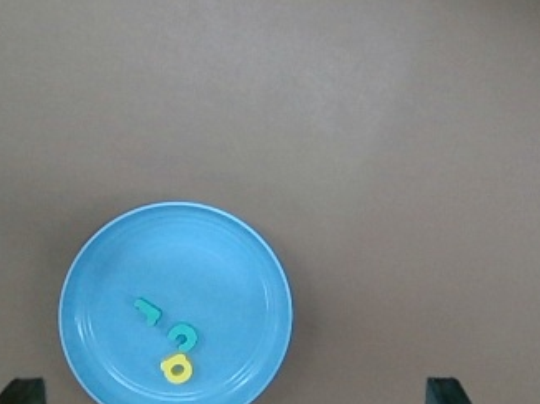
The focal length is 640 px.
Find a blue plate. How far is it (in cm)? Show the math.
Pixel: (176, 300)
Edge pixels: (60, 316), (292, 316)
Span in pixels = 292 - 60 = 232 px
Real span ≈ 19.8 cm
Depth = focal length × real span / span in pixels = 640 × 19.8 / 232 = 54.6 cm
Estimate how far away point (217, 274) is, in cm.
56.9
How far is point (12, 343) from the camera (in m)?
0.563
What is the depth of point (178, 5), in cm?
56.4
